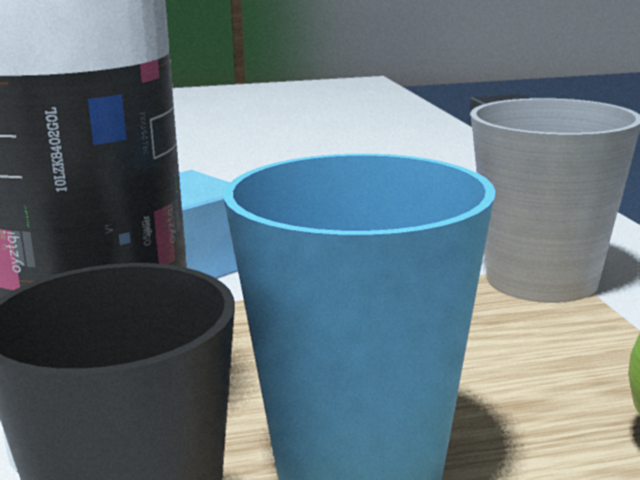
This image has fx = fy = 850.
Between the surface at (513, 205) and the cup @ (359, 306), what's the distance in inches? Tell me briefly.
Straight line: 8.1 inches.

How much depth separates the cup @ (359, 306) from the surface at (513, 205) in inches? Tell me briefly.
Estimated 7.2 inches.

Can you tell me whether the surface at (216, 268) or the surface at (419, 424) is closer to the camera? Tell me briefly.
The surface at (419, 424) sits closer.

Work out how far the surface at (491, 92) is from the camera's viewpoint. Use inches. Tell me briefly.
Close to 188.8 inches.

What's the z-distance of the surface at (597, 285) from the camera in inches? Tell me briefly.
I'd estimate 18.2 inches.

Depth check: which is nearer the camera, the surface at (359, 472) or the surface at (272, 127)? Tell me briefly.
The surface at (359, 472), it seems.

